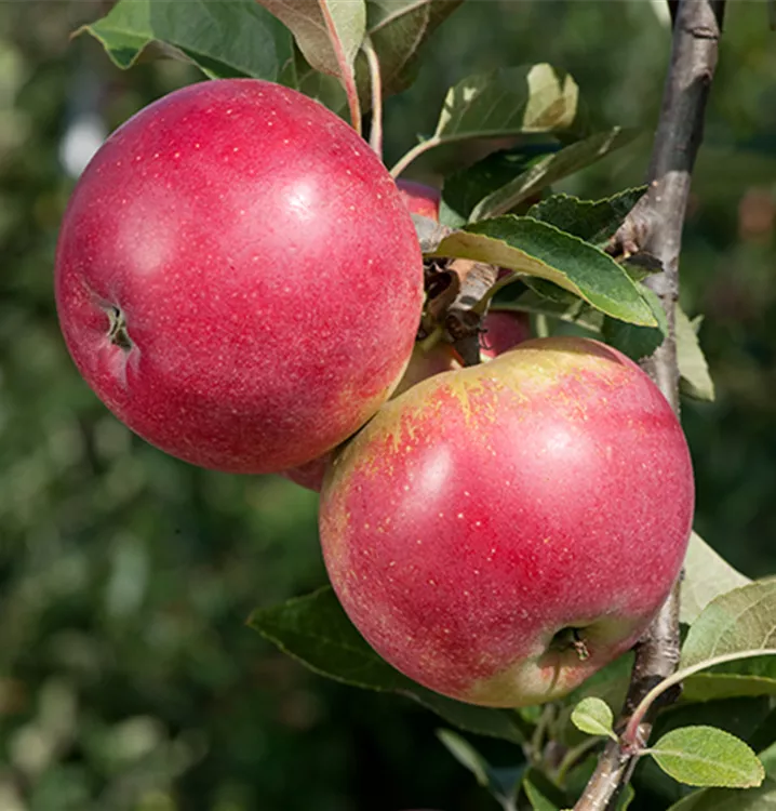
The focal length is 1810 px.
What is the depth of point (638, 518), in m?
0.351
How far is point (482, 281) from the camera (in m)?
0.381
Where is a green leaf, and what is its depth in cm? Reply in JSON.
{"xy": [361, 664], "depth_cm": 44.2}
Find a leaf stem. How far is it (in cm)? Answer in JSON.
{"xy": [375, 96], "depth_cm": 39.5}
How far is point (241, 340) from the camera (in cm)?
33.7
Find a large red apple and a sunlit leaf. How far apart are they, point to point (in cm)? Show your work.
Large red apple: pixel (238, 277), depth ≈ 33.5 cm
Sunlit leaf: pixel (551, 263), depth ≈ 35.0 cm
Offset in the image plane ≈ 6.0 cm
Depth offset = 35.0 - 33.5 = 1.5 cm
Distance = √(offset in the image plane² + depth offset²) = √(6.0² + 1.5²) = 6.2 cm
